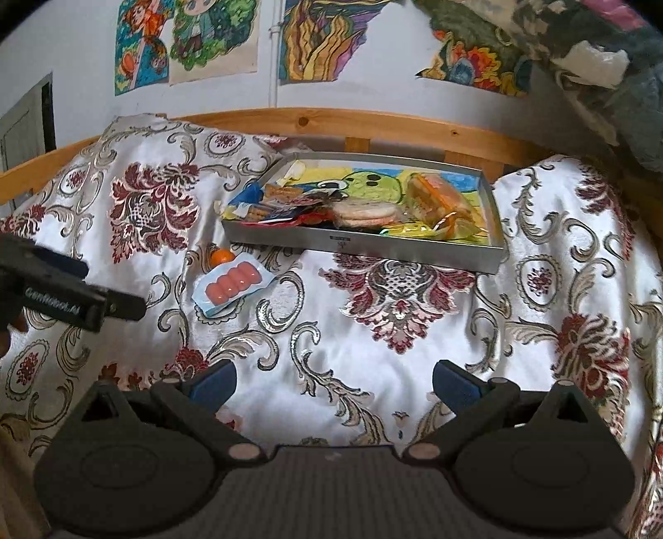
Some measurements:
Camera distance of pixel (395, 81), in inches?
about 19.7 in

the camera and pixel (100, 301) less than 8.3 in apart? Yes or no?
yes

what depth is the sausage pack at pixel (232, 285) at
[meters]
about 0.323 m

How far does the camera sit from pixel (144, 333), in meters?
about 0.282 m

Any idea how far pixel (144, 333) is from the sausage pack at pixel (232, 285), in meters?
about 0.113 m

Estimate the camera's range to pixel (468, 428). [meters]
about 0.063 m

